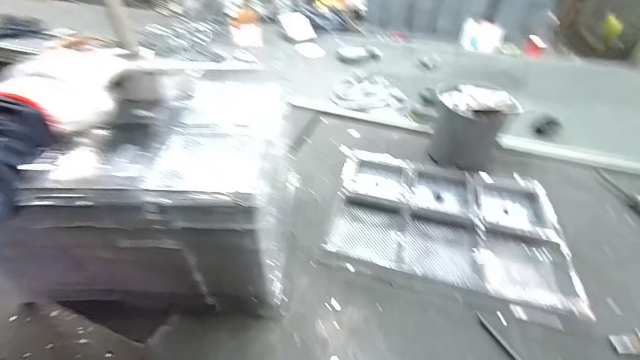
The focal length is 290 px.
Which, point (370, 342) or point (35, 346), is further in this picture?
point (35, 346)

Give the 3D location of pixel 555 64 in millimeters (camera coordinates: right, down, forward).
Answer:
(1174, -574, 1467)

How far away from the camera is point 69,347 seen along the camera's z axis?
1096mm

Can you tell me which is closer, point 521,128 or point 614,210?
point 614,210

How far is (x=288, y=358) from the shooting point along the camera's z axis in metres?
0.453

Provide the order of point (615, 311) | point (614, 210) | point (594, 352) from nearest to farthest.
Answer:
point (594, 352), point (615, 311), point (614, 210)

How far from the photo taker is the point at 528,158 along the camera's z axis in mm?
863

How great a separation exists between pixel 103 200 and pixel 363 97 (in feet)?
2.833

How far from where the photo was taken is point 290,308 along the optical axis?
19.95 inches

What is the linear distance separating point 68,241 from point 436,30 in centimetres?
190.4

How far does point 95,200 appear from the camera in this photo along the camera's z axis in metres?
0.337

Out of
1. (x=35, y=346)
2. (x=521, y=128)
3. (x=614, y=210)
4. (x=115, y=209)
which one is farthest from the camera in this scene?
(x=35, y=346)

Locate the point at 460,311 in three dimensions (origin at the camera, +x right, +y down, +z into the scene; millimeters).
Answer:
(243, 228, 510)

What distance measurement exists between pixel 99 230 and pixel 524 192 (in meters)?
0.824

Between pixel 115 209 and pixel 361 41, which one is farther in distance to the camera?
pixel 361 41

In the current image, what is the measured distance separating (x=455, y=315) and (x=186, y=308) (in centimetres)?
45.7

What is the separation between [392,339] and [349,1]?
2.063 metres

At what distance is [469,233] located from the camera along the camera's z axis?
618mm

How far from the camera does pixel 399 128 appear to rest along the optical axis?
95.0cm

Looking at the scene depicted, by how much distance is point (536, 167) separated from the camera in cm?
83.6

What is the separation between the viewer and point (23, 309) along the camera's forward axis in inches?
46.12

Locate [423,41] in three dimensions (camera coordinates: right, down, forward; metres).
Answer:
(0.545, -0.727, 1.552)

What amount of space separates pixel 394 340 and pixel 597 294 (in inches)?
16.59
